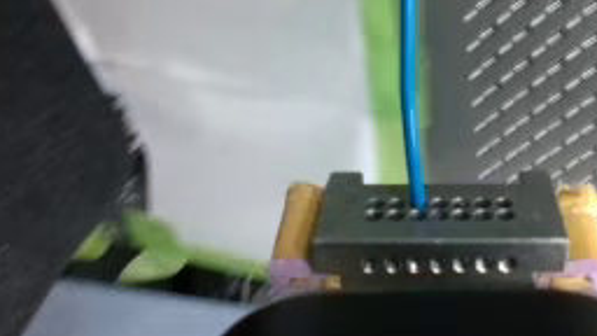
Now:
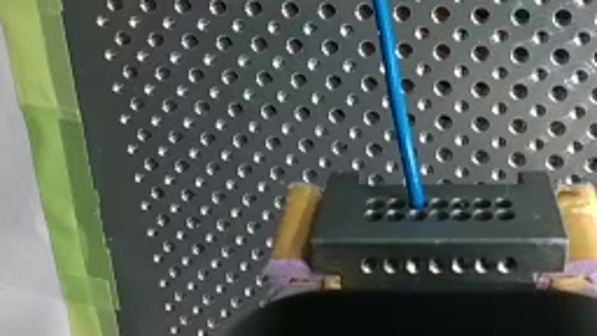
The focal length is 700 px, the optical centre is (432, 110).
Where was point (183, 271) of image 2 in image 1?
[502, 89]
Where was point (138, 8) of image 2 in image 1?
out of view
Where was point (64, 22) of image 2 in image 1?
out of view
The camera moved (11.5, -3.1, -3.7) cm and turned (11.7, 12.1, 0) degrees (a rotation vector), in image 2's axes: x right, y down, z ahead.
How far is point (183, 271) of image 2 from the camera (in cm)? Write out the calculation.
Match in image 1: (502, 89)
Lens distortion: small
Without the rotation = (502, 89) rotated by (-11.7, -12.1, 0) degrees = (353, 234)
Parallax in x = 353 - 183 = 170 px
Pixels from centre = 353 - 432 = -79 px
Depth = (focal length · move right - pixels from centre · move ahead) / parallax = (700 · 11.5 - (-79) · (-3.7)) / 170 = (8050 - 292.3) / 170 = 7757.7 / 170 = 45.6 cm
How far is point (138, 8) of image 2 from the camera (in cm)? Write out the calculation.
Match in image 1: out of view, so can't triangulate
Depth ≈ 38.2 cm
